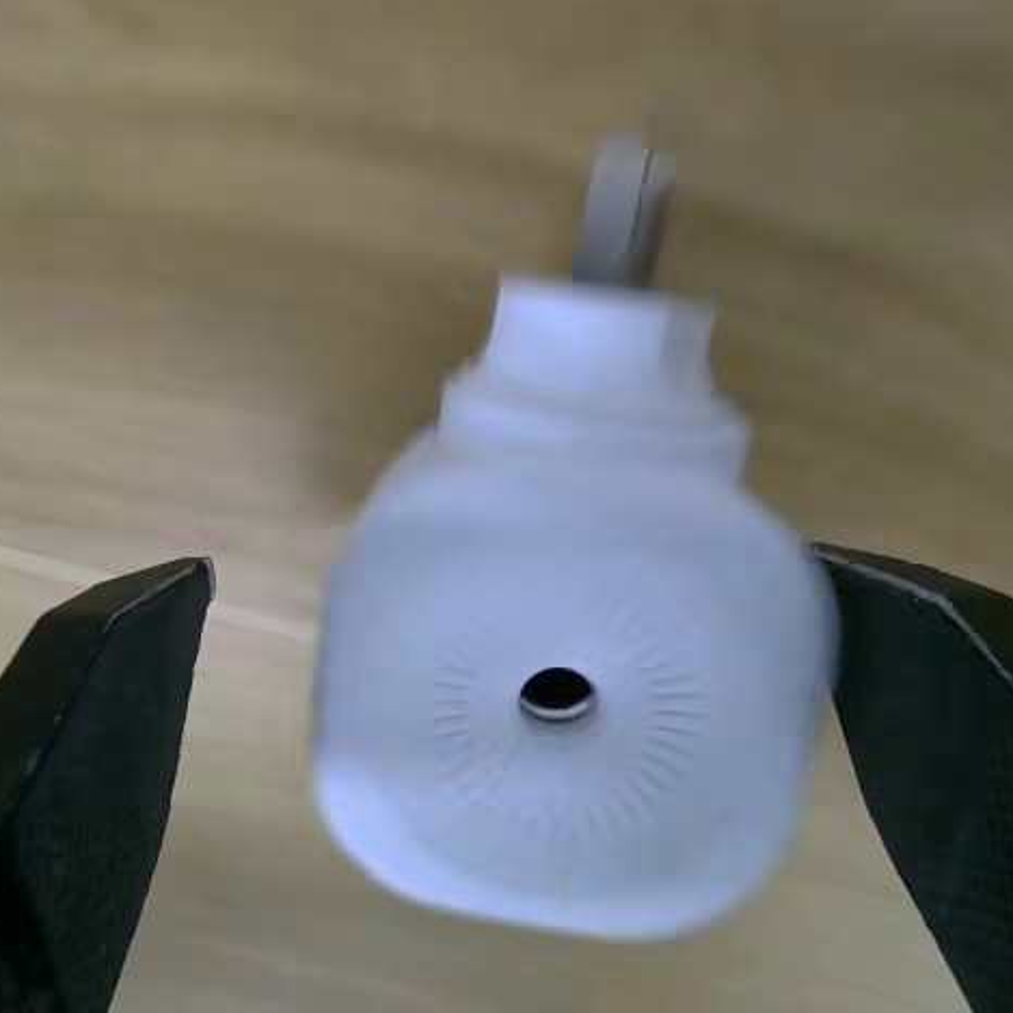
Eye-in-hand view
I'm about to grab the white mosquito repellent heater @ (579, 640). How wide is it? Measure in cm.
4.7 cm
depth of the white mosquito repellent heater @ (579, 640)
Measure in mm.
83 mm
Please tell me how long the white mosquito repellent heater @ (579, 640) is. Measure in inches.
2.7 in
